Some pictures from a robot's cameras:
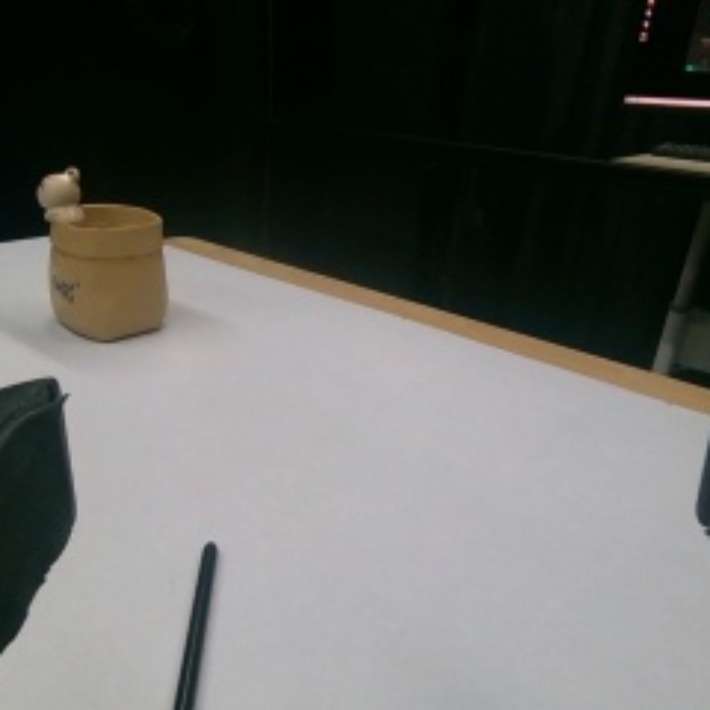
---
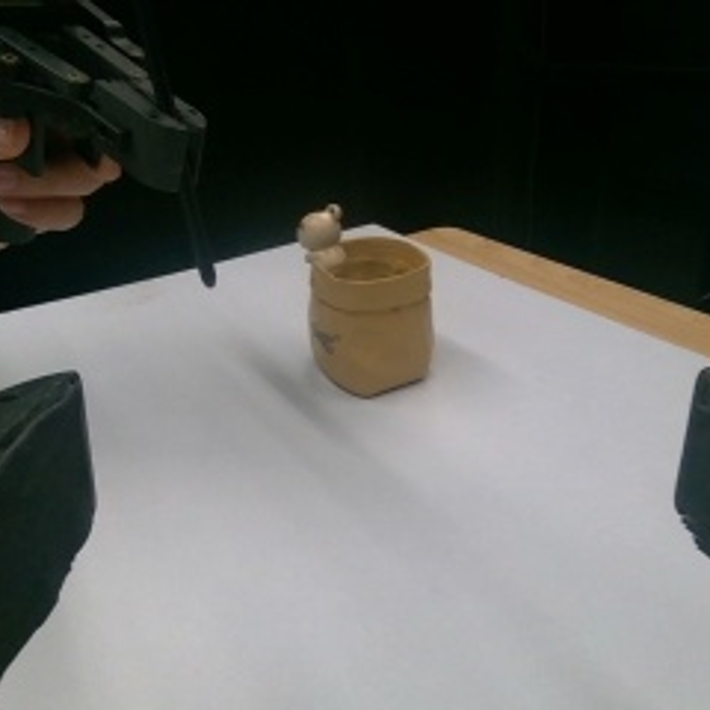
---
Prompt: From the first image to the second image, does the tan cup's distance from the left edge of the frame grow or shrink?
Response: Grow

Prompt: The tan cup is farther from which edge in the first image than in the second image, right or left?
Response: Right

